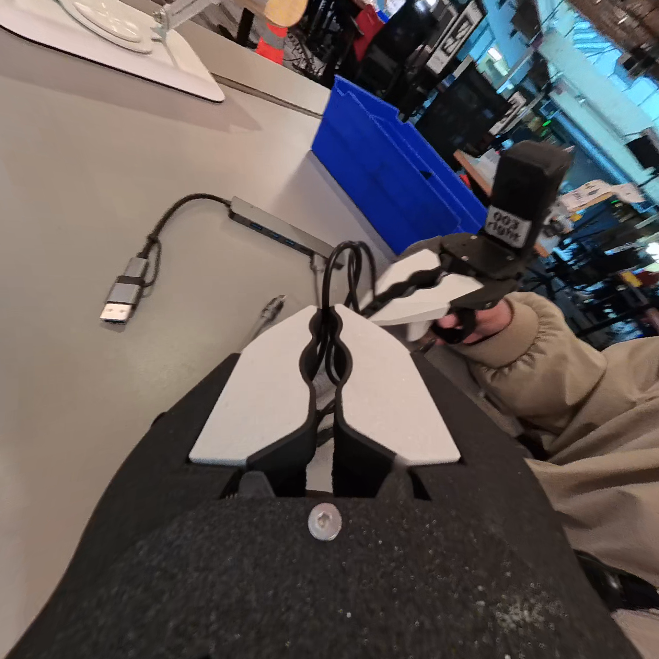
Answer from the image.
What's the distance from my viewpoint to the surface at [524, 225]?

230 mm.

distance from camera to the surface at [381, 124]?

538 mm.

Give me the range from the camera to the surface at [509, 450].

65 mm.

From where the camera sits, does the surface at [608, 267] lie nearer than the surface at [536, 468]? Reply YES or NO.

NO.

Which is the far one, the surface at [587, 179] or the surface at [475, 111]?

The surface at [587, 179].

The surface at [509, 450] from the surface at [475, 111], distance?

2734 mm.

